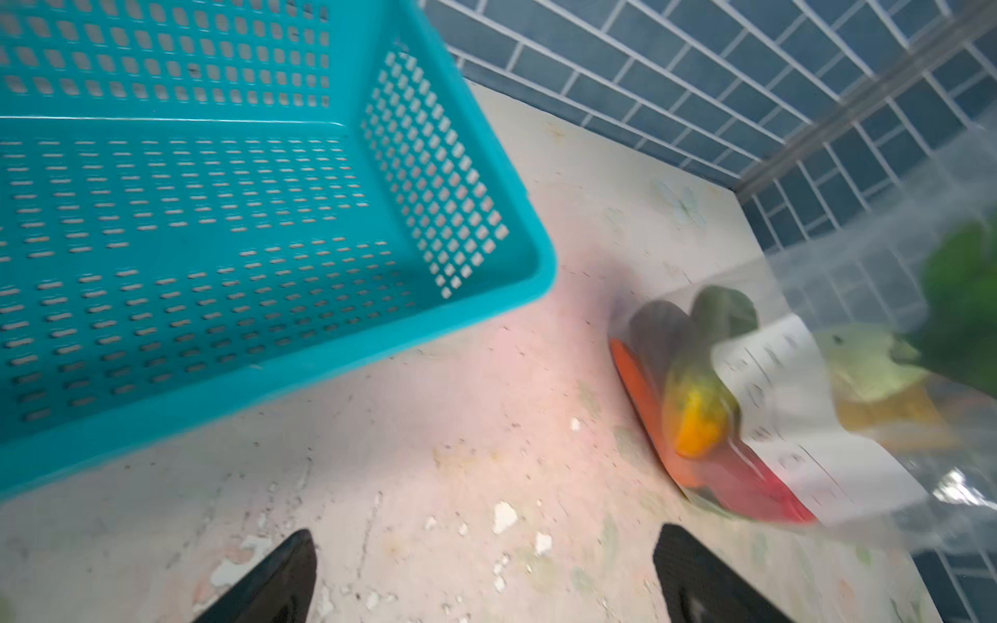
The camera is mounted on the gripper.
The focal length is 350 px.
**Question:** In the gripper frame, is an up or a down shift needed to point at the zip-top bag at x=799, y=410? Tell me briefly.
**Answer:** Shift down.

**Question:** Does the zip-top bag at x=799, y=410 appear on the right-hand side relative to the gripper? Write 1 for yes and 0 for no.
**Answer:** 1

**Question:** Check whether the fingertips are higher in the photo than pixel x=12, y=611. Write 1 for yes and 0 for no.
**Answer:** 1.

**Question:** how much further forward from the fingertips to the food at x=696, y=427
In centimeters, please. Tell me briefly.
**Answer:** Close to 14.6 cm.

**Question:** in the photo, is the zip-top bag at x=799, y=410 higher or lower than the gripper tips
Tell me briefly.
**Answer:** The zip-top bag at x=799, y=410 is higher in the photo.

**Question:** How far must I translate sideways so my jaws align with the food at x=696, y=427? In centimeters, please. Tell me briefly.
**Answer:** Approximately 16.3 cm right.

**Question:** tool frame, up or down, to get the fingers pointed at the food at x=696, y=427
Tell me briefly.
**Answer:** Move down.

